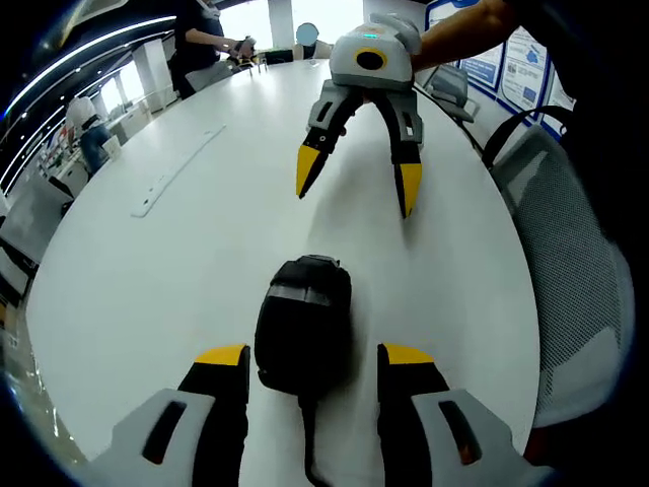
Query: Does pixel (398,284) lie beyond 120 millimeters of the camera? Answer in JSON.
Result: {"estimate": true}
Query: What's the z-distance of pixel (354,125) from the camera? [millimeters] Answer in JSON.
Result: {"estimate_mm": 391}
Query: Under 130 millimeters from the camera, pixel (412,176)? Answer in JSON.
Result: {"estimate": false}
Query: Estimate how far from the lens pixel (196,315) is. [millimeters] Answer in JSON.
Result: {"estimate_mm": 179}
